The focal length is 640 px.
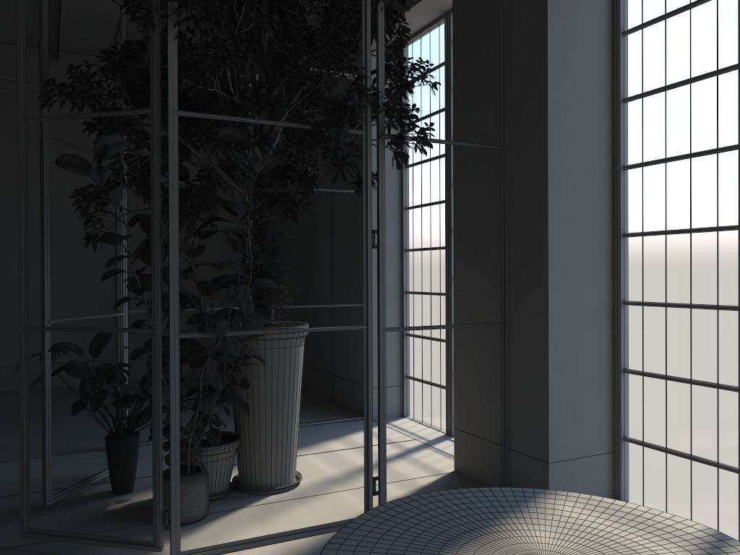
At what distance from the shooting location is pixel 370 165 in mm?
3682

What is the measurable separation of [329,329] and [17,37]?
225 cm

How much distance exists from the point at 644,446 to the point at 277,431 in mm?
2297

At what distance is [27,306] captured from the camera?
3.37 meters

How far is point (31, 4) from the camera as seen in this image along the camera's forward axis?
22.4 feet

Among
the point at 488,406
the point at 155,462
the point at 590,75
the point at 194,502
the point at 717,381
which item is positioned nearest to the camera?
the point at 155,462

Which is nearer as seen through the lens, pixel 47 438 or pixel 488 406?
pixel 47 438

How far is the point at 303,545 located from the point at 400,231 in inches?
144

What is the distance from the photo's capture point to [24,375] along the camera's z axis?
338cm

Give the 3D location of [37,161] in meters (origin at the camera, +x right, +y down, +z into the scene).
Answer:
(-4.21, -1.47, 8.12)

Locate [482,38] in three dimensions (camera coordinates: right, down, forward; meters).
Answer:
(0.76, -1.62, 4.35)

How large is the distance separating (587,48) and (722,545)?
9.31ft

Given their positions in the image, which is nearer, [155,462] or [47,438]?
[155,462]

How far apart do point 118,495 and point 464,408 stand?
240cm

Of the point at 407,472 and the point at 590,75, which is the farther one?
the point at 407,472

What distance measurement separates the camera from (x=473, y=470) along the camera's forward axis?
14.7 feet

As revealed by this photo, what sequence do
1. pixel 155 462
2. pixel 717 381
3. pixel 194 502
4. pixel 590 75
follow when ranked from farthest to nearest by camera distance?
1. pixel 590 75
2. pixel 194 502
3. pixel 717 381
4. pixel 155 462

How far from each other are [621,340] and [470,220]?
1277 mm

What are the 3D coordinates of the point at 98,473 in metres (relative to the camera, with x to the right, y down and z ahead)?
(-1.82, 1.32, 4.31)

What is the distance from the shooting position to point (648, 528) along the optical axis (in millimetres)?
2680

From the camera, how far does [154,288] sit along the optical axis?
320 cm

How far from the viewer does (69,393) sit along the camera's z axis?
781cm

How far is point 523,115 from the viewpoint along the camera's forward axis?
13.1ft
